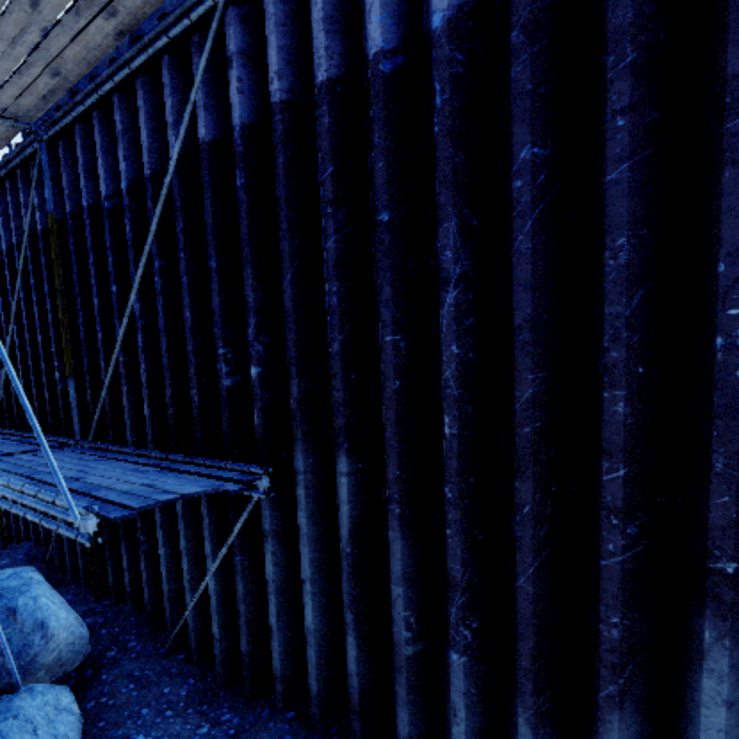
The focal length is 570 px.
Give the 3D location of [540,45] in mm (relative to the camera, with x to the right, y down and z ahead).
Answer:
(894, -1677, 3291)

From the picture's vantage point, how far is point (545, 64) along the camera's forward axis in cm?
329

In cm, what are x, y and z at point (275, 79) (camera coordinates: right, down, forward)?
(-73, -216, 461)

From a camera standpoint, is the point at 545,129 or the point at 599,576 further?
the point at 545,129

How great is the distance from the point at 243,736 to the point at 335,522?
2.29m

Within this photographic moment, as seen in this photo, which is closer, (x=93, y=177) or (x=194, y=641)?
(x=194, y=641)

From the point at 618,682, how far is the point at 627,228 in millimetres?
2419

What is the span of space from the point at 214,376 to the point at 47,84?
3624 mm

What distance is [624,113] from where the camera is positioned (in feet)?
9.79

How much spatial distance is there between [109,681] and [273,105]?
5.94 meters

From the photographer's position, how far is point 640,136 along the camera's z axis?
9.76 feet

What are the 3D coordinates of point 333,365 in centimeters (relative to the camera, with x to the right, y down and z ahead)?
(-28, 0, 434)

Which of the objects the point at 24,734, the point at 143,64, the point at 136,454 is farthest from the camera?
the point at 136,454

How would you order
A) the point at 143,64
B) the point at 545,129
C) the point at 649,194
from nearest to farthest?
the point at 649,194 < the point at 545,129 < the point at 143,64

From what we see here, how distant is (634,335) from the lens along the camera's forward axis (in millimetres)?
2989

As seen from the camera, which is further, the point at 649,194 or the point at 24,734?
the point at 24,734

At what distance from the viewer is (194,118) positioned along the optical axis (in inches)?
219

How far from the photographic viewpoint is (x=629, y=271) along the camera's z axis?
2982mm

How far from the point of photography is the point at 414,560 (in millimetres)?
3995

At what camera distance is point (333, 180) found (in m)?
4.28

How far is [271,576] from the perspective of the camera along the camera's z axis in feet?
16.4

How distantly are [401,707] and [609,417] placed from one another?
8.89 feet

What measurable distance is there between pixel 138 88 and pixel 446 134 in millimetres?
3820
